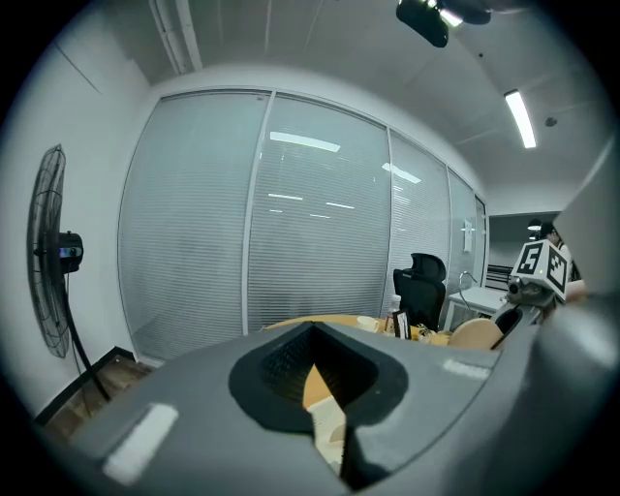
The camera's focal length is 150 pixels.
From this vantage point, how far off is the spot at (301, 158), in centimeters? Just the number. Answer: 90.7
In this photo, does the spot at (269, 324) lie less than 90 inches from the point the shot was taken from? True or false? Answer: true
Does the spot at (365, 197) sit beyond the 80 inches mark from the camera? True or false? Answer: false
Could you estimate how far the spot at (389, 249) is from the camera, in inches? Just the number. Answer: 43.5
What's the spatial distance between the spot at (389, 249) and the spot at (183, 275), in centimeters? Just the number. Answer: 150.5
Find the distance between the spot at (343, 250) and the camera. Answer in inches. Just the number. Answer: 39.6
